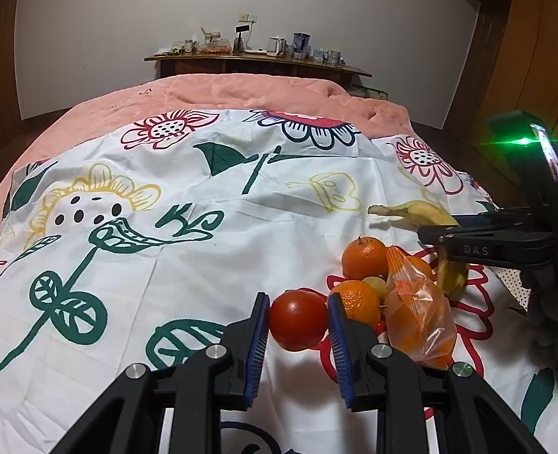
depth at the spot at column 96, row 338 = 4 inches
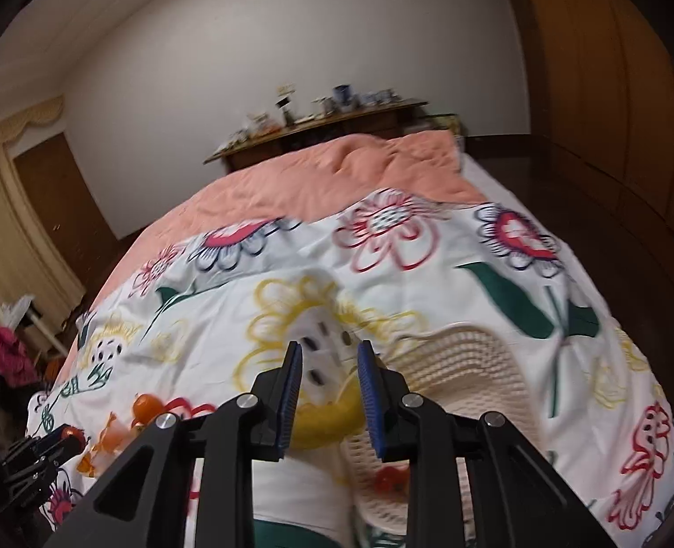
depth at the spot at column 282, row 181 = 30 inches
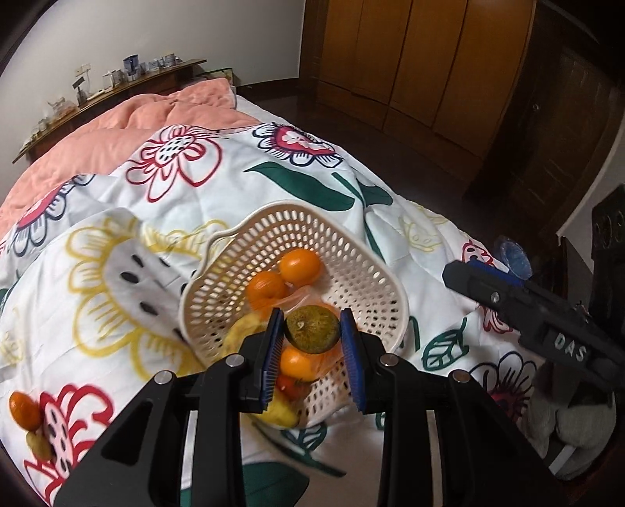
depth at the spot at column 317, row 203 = 12 inches
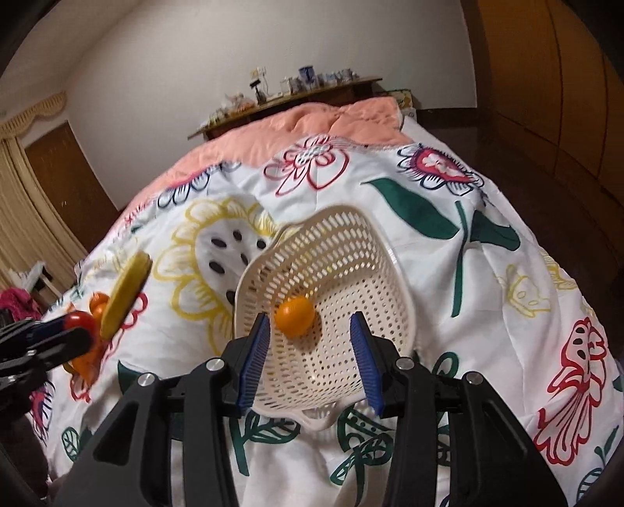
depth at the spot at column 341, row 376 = 8 inches
